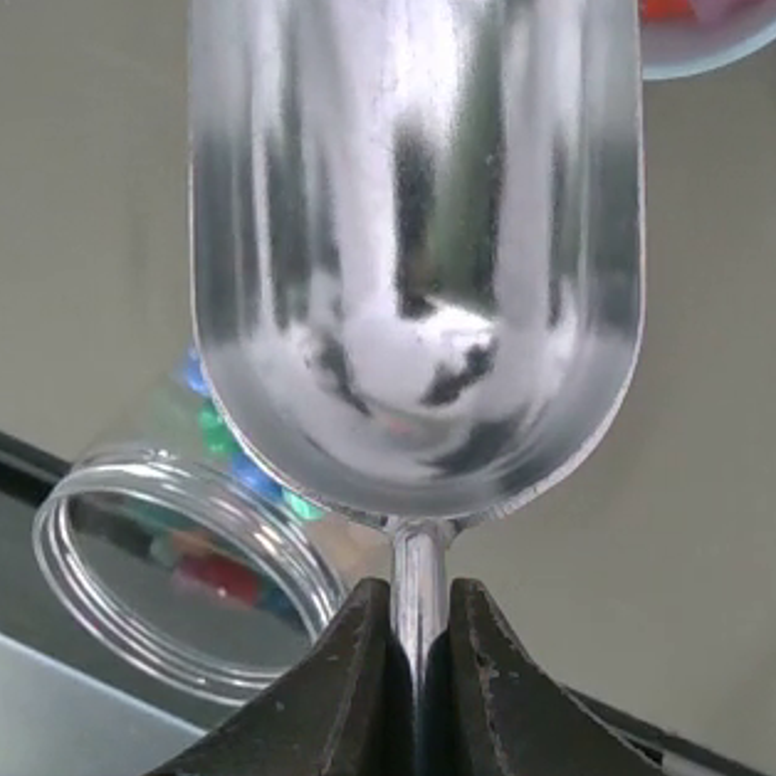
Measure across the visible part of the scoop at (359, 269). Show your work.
Physical size ≈ 5.9 cm
Endpoints: (194, 269), (641, 269)
Size in pixels = 641 − 194 = 447 px
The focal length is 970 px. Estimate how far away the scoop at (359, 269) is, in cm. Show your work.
Distance from the camera = focal length × physical size / size in pixels = 970 × 5.9 / 447 = 12.8 cm
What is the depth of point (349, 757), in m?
0.08
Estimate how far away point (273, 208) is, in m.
0.12
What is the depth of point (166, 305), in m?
0.32
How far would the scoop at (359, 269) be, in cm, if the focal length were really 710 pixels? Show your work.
Distance from the camera = focal length × physical size / size in pixels = 710 × 5.9 / 447 = 9.4 cm
